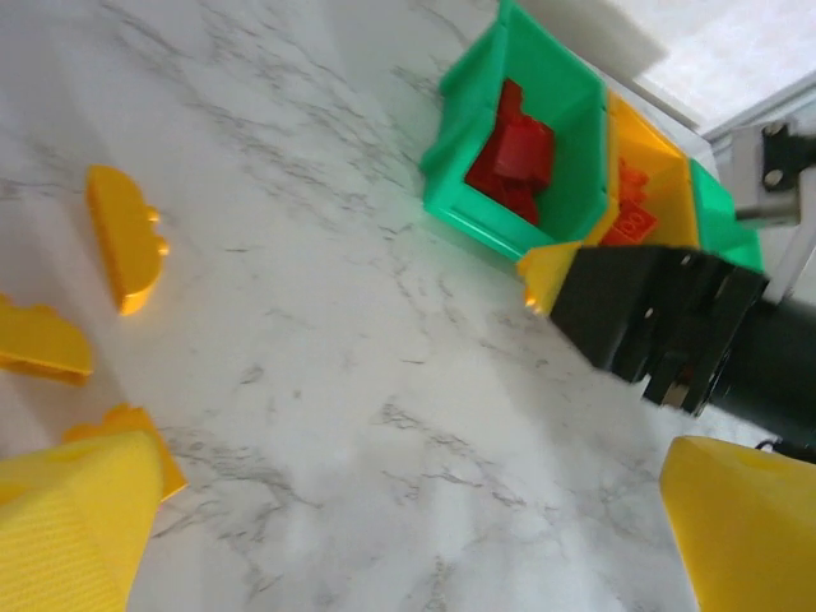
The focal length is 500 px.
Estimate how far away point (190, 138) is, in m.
0.29
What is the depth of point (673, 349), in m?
0.20
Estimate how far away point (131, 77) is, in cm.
27.8
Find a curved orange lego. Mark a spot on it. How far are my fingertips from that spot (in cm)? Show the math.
Where the fingertips would meet: at (411, 459), depth ≈ 9.5 cm
Curved orange lego: at (134, 251), depth ≈ 22.1 cm
Ahead = object depth − fingertip depth = 22.1 − 9.5 = 12.6 cm
Right of the fingertips ≈ -12.2 cm
Down from the fingertips ≈ -5.3 cm
Distance = √(ahead² + right² + down²) = √(12.6² + (-12.2)² + (-5.3)²) = 18.3 cm
